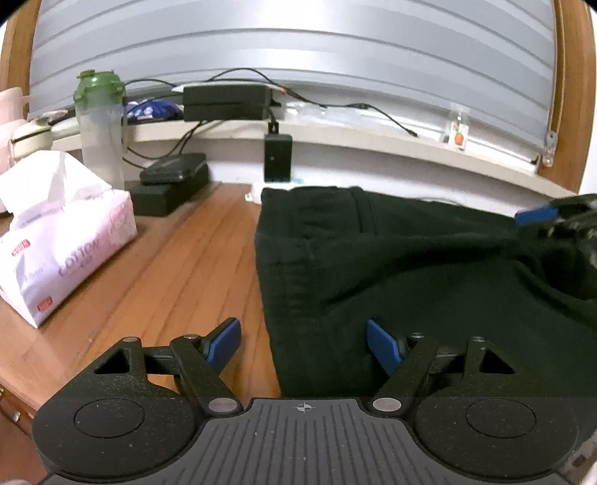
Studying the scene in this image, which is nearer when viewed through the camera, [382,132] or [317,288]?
[317,288]

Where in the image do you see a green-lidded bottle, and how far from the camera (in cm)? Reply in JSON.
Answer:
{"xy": [101, 127], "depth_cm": 30.2}

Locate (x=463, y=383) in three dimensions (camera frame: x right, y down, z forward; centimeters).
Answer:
(4.3, 3.4, 6.0)

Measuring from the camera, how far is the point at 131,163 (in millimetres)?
393

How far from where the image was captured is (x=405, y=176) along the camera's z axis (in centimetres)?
45.9

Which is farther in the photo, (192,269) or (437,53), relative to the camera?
(437,53)

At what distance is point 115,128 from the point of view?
0.326 metres

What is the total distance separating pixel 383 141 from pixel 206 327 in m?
0.360

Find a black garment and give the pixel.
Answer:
(410, 269)

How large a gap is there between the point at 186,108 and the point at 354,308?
387 millimetres

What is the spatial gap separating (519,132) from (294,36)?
1.748ft

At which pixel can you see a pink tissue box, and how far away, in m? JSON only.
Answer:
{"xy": [63, 246], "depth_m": 0.168}

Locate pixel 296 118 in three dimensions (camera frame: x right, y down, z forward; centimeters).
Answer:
(-1.3, -21.3, 40.1)

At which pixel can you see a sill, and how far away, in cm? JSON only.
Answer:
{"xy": [373, 146], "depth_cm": 39.5}

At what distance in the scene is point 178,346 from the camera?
9.1 centimetres

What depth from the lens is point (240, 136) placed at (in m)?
0.388

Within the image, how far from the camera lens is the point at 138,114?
0.389m

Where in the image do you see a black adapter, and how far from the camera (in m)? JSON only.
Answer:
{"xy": [278, 157], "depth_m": 0.368}

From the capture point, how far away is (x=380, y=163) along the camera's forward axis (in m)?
0.450

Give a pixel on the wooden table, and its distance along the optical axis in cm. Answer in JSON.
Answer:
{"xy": [179, 269], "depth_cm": 24.0}

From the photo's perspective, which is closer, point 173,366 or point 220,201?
point 173,366

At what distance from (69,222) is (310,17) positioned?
496 millimetres

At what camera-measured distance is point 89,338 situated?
0.152 metres
